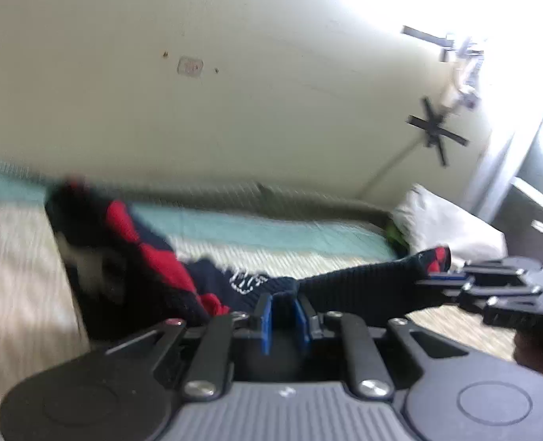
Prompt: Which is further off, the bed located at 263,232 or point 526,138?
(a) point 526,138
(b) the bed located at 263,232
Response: (a) point 526,138

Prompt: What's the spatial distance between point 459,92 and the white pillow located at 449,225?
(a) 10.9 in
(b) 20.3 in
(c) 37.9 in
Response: (a) 10.9 in

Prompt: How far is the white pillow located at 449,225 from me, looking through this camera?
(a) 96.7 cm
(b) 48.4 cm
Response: (b) 48.4 cm

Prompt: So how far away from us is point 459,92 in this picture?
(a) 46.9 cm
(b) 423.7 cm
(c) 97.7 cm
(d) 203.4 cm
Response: (a) 46.9 cm

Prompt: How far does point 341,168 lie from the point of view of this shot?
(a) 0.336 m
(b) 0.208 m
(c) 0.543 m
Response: (c) 0.543 m

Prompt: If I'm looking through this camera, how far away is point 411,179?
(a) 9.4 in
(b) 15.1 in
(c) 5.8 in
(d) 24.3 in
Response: (d) 24.3 in

